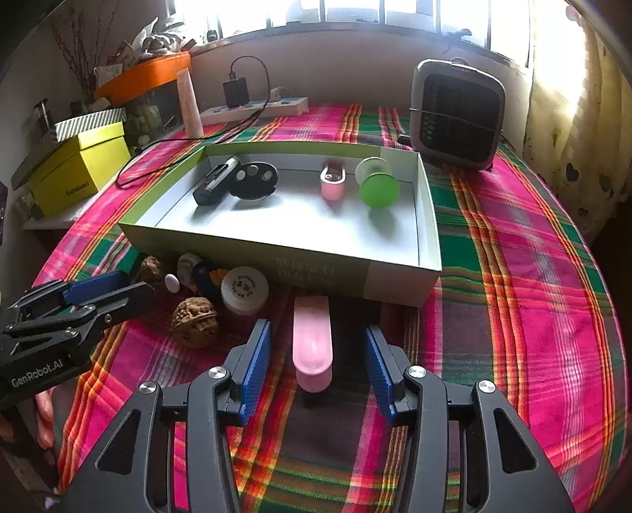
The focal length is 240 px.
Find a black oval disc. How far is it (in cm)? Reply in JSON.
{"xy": [253, 180], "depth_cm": 20.8}
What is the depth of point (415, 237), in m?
0.172
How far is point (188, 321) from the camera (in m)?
0.114
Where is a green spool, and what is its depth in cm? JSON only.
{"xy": [377, 186], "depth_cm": 17.9}
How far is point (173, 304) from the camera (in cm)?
14.8
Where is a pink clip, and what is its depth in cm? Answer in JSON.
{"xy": [333, 182], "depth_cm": 20.0}
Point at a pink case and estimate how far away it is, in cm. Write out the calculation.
Position in the image: (312, 339)
Edge pixels: (292, 345), (332, 343)
Apparent span = sqrt((332 - 292)^2 + (345 - 343)^2) = 40 px
True span ≈ 1.8 cm
Depth = focal length * true span / apparent span = 240 * 1.8 / 40 = 10.8 cm
